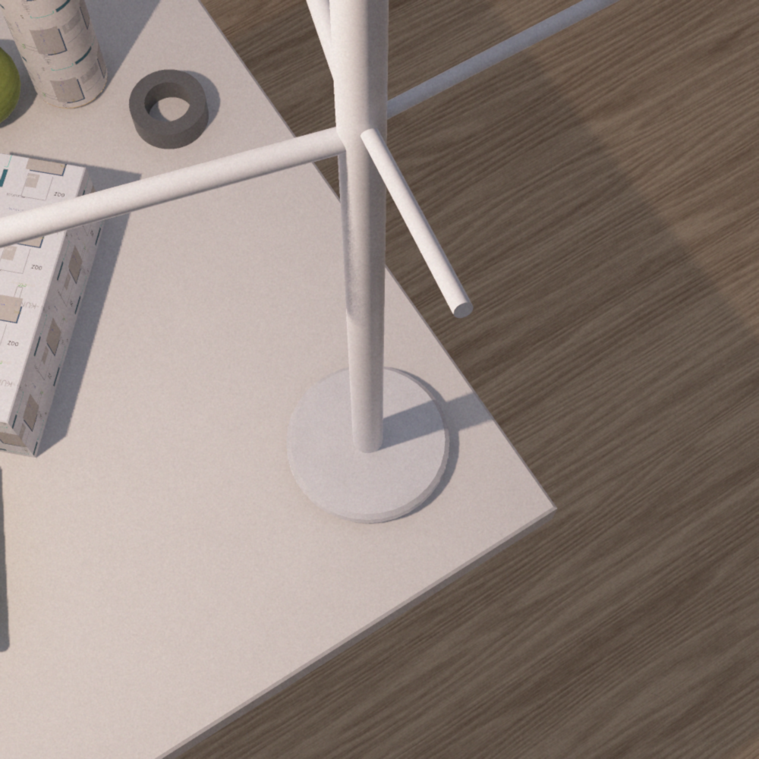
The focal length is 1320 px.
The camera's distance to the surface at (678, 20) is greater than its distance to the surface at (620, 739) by 0.38 meters.
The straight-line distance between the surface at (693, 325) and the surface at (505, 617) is 0.48 meters.
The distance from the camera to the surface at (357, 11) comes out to 0.41 meters.
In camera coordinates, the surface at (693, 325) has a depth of 1.81 meters.
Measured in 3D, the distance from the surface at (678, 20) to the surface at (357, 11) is 1.70 meters.
